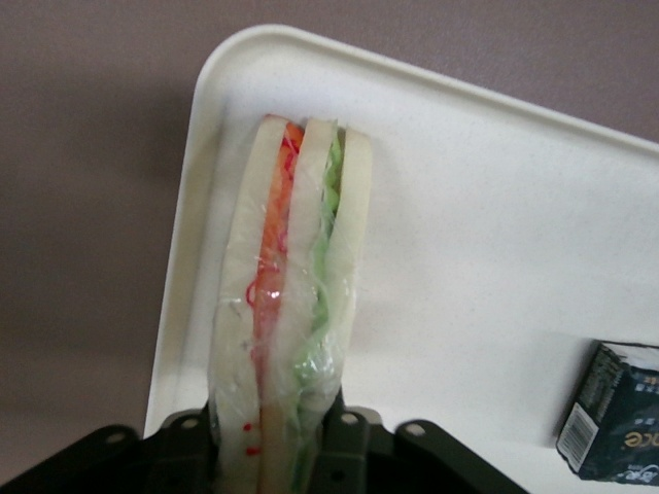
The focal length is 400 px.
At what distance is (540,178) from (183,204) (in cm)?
16.6

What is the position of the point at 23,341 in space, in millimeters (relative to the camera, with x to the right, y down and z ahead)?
(-168, 48, 216)

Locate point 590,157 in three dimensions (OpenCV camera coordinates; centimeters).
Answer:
(11.8, -4.3, 18.1)

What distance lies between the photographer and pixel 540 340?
0.694 ft

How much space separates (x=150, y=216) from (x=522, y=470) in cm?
25.8

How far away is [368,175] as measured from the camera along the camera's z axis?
0.144 m

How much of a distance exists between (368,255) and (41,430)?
21.9 cm

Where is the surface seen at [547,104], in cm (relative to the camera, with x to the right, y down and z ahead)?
(9.5, -6.5, 17.5)

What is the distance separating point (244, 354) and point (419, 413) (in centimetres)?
14.8

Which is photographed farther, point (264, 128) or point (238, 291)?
point (264, 128)

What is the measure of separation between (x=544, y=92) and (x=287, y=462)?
17.7 cm

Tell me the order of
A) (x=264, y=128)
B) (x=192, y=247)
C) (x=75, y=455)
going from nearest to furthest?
1. (x=75, y=455)
2. (x=264, y=128)
3. (x=192, y=247)

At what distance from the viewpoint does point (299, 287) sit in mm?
122

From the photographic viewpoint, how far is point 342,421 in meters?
0.113

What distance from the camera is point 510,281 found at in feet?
0.659

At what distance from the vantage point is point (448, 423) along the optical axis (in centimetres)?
23.0

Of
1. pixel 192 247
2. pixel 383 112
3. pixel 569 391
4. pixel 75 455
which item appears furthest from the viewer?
pixel 569 391

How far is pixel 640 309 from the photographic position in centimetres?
20.5

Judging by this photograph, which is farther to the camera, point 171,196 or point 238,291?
point 171,196

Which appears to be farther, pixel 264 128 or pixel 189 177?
pixel 189 177

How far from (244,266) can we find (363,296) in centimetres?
9.3

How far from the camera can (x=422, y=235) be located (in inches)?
7.62

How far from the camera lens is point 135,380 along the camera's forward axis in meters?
0.224
